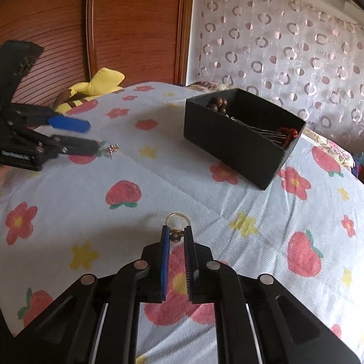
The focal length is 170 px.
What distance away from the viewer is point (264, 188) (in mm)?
171

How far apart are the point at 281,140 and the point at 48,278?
27.6 centimetres

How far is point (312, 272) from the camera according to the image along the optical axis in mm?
109

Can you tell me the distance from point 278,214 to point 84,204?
7.58 inches

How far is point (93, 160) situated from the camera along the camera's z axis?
7.47 inches

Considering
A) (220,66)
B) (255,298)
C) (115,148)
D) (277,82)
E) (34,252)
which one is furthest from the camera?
(220,66)

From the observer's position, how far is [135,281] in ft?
0.218

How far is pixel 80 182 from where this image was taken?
16.5 cm

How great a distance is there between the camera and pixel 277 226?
0.474ft

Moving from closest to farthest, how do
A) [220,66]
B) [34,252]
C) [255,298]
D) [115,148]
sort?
[255,298] < [34,252] < [115,148] < [220,66]

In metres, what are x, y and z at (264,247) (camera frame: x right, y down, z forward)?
(0.072, 0.056, 0.129)

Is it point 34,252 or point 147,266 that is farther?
point 34,252

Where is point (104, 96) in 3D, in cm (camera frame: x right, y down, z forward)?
(-18.4, -20.6, 34.7)

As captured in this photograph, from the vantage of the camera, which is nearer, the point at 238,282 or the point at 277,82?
the point at 238,282

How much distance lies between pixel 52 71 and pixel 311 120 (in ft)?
7.436

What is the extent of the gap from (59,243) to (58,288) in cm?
4.0

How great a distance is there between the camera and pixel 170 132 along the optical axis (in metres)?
0.237

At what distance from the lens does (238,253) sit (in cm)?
12.6

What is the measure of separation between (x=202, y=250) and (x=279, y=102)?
6.871 feet

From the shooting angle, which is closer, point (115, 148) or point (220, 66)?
point (115, 148)

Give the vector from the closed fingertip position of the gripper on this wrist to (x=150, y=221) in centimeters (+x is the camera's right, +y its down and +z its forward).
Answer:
(-2.4, -0.8, 1.4)

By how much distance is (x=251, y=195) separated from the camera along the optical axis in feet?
0.553

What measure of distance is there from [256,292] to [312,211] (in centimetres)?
15.3

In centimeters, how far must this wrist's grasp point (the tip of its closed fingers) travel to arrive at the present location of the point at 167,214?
2.6

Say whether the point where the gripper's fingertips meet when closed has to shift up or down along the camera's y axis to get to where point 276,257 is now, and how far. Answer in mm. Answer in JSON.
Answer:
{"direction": "down", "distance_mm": 23}

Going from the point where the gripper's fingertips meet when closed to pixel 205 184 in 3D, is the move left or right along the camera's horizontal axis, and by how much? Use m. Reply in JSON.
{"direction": "right", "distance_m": 0.026}

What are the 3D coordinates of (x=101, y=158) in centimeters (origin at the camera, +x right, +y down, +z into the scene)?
(-9.8, -2.9, 19.2)
